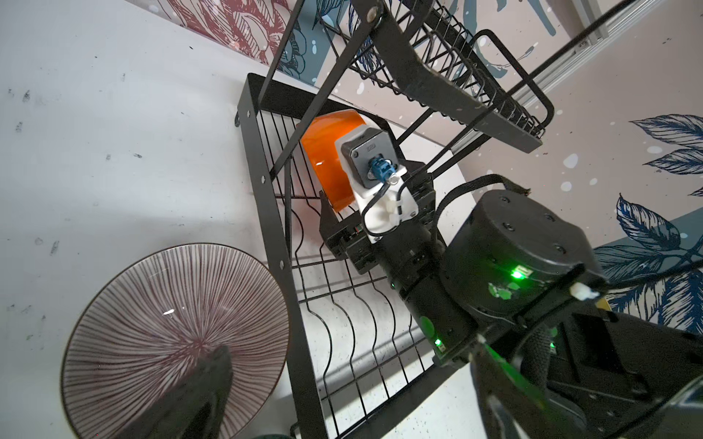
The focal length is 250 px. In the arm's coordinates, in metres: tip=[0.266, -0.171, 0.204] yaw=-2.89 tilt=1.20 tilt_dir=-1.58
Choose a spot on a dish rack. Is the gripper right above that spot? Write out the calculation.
Dish rack: pixel (364, 374)
Where the gripper would land: (261, 381)
Gap right in the picture ≈ 0.134 m
Gap up in the picture ≈ 0.017 m
Picture right, in the arm's axes = (cos(yaw), sin(yaw)) = (cos(-2.89), sin(-2.89)) = (-0.969, -0.249)
Picture up, in the arm's axes = (-sin(yaw), cos(yaw)) = (0.249, -0.969)
Move = gap right × picture right + gap up × picture up = 0.134 × (-0.969, -0.249) + 0.017 × (0.249, -0.969) = (-0.126, -0.050) m
Goal = tip + move = (0.266, -0.171) + (-0.126, -0.050) = (0.140, -0.221) m
Length of the move = √((-0.126)² + (-0.050)²) = 0.136 m
Lined up (within 0.02 m)? 0.136 ≥ 0.02, so no
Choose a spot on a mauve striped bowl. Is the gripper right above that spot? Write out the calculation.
Mauve striped bowl: pixel (199, 297)
Where the gripper would land: (261, 381)
Gap right in the picture ≈ -0.048 m
Gap up in the picture ≈ 0.053 m
Picture right, in the arm's axes = (cos(yaw), sin(yaw)) = (cos(-2.89), sin(-2.89)) = (-0.969, -0.249)
Picture up, in the arm's axes = (-sin(yaw), cos(yaw)) = (0.249, -0.969)
Move = gap right × picture right + gap up × picture up = -0.048 × (-0.969, -0.249) + 0.053 × (0.249, -0.969) = (0.060, -0.039) m
Goal = tip + move = (0.266, -0.171) + (0.060, -0.039) = (0.326, -0.210) m
Length of the move = √(0.060² + (-0.039)²) = 0.072 m
Lined up (within 0.02 m)? 0.072 ≥ 0.02, so no
